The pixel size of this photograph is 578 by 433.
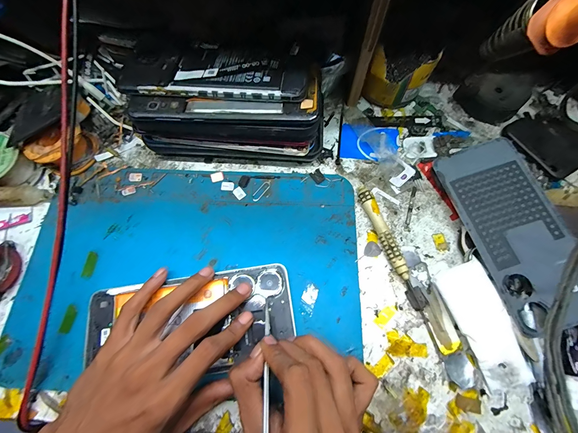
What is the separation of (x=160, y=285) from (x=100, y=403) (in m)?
0.08

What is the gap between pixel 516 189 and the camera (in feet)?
0.81

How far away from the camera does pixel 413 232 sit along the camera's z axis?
261mm

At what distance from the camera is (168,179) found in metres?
0.28

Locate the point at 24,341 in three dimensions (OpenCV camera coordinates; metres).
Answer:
(-0.221, 0.104, 0.230)

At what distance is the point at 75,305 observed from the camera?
240 millimetres

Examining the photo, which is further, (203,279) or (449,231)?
(449,231)

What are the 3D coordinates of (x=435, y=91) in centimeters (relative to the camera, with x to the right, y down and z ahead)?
(16.7, -14.3, 31.4)

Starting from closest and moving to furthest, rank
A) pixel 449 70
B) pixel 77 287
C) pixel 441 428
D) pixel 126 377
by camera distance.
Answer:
1. pixel 126 377
2. pixel 441 428
3. pixel 77 287
4. pixel 449 70

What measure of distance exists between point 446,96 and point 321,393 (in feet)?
1.07

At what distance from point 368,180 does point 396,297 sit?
0.378ft

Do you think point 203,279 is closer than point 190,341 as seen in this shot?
No

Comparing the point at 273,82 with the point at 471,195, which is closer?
the point at 273,82

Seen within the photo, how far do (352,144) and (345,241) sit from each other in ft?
0.34

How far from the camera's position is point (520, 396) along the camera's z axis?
21.6 centimetres

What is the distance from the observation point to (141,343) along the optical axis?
194mm

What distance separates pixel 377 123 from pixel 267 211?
0.15 metres

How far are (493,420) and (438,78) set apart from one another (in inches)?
13.17

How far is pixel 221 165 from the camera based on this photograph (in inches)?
11.28

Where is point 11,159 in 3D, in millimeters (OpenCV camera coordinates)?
(-264, -54, 262)

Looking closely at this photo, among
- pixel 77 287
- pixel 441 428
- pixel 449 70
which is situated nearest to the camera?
pixel 441 428

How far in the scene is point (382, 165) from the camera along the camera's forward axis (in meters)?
0.28

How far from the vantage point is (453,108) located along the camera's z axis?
31.0cm
